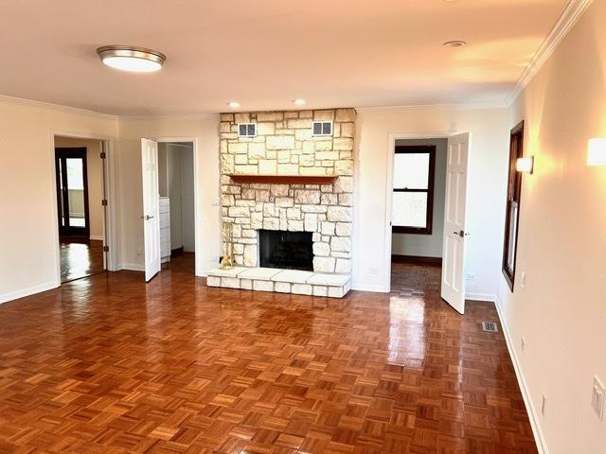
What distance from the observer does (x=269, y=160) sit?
19.4 feet

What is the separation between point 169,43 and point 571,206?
246 centimetres

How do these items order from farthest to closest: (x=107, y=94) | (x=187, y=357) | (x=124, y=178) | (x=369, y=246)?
(x=124, y=178) → (x=369, y=246) → (x=107, y=94) → (x=187, y=357)

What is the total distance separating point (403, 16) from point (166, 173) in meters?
6.00

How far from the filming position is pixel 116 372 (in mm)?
3307

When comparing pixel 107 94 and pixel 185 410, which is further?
pixel 107 94

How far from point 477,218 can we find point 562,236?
121 inches

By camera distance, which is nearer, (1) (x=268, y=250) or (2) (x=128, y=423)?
(2) (x=128, y=423)

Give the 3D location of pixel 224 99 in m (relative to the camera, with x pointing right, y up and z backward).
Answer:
(-0.86, 1.41, -4.94)

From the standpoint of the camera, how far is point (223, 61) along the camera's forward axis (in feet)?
10.8

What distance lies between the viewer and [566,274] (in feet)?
6.88

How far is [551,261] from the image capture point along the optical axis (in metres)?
2.43

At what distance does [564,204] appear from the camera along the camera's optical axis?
222 centimetres

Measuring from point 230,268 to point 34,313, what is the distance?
2327mm

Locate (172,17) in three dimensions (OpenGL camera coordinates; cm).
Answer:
(-69, 111, -237)

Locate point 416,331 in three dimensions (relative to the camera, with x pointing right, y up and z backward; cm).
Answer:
(107, -99, -423)

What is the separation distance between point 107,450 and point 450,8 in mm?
2872

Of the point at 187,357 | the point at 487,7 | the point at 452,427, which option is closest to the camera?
the point at 487,7

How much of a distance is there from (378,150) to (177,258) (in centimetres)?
406

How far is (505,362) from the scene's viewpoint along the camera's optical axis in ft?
11.6

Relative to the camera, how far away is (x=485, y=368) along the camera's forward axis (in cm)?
342

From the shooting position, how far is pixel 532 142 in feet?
10.8
